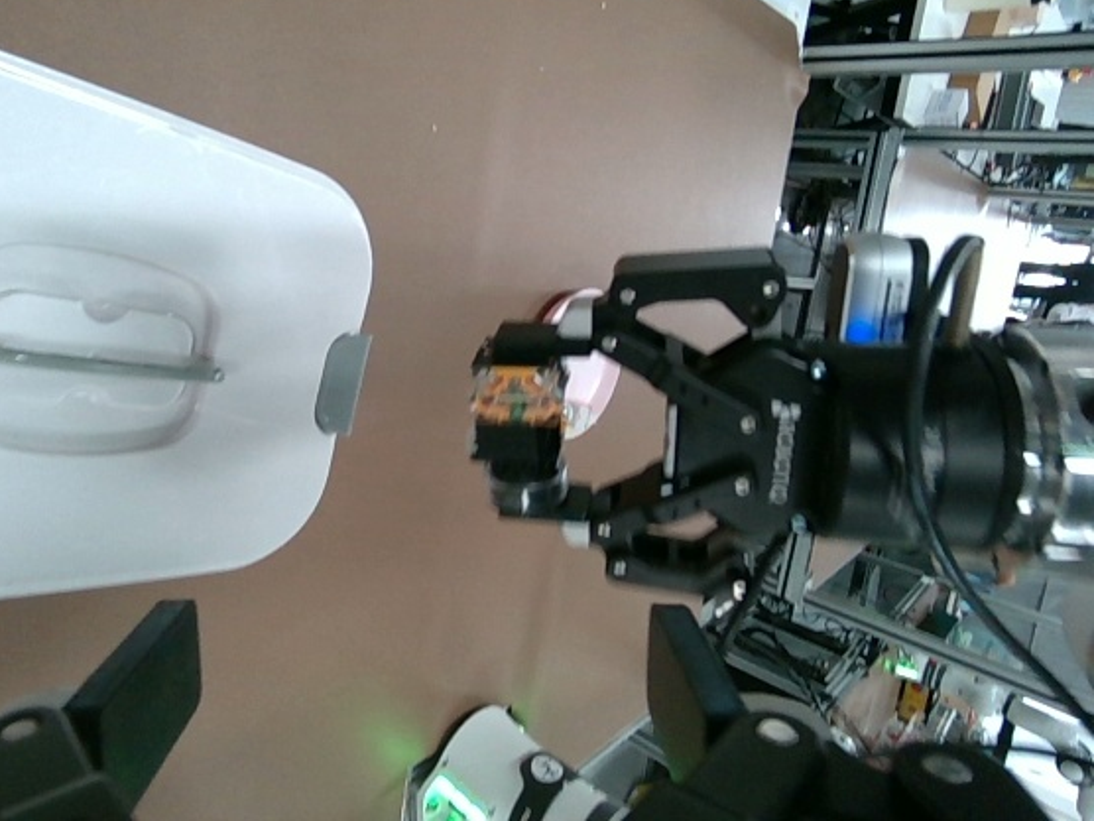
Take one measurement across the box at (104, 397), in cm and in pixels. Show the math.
Actual size ≈ 24.4 cm
Opposite edges: (104, 89), (104, 587)
Size in the image = 587 − 89 = 498 px
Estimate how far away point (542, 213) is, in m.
0.826
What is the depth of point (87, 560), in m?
0.378
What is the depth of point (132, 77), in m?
0.487
